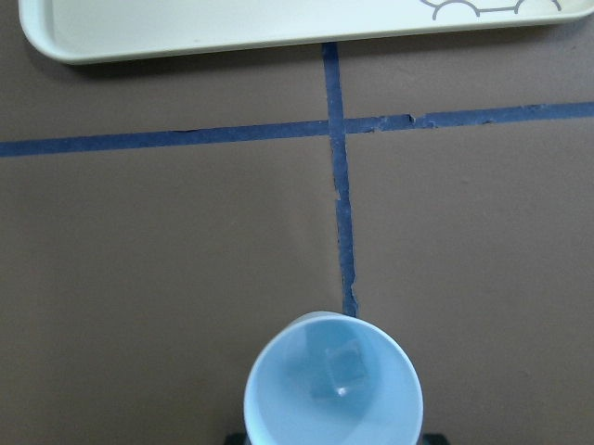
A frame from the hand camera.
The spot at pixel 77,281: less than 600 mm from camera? yes
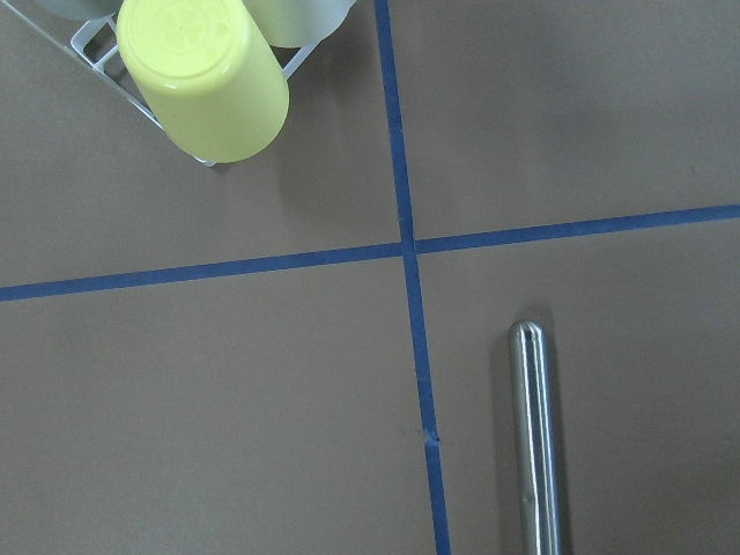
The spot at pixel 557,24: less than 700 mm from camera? yes
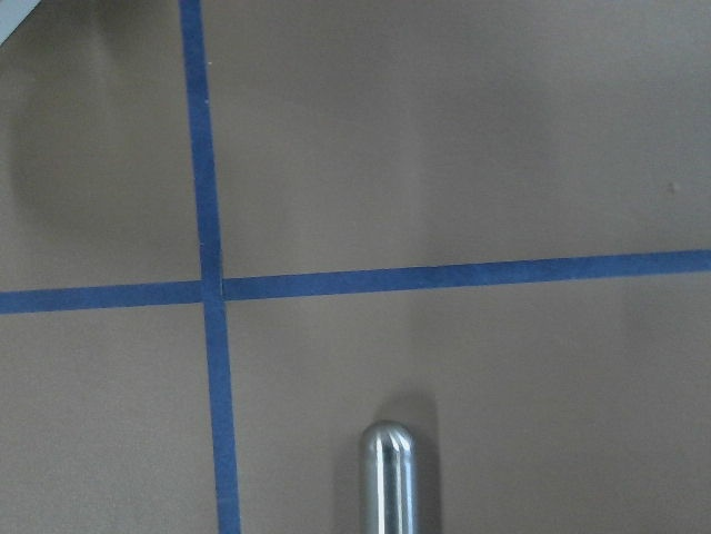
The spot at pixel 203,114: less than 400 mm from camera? yes
